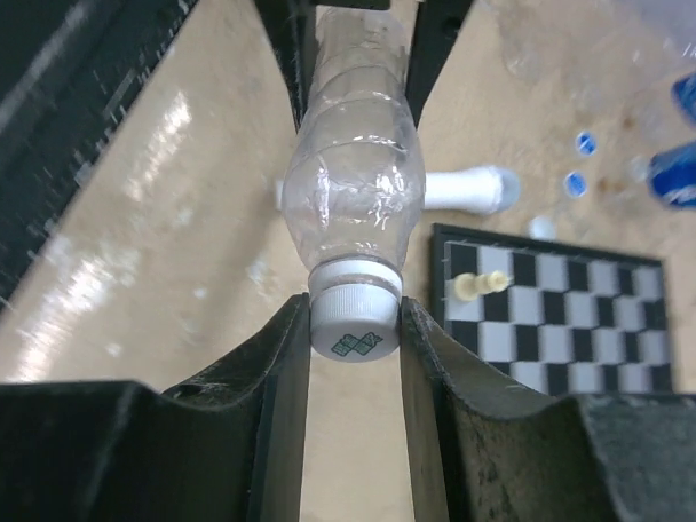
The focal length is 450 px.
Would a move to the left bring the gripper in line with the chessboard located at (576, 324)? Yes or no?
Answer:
no
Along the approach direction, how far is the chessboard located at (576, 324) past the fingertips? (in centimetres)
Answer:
15.4 cm
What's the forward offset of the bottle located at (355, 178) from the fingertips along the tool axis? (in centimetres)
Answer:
3.6 cm
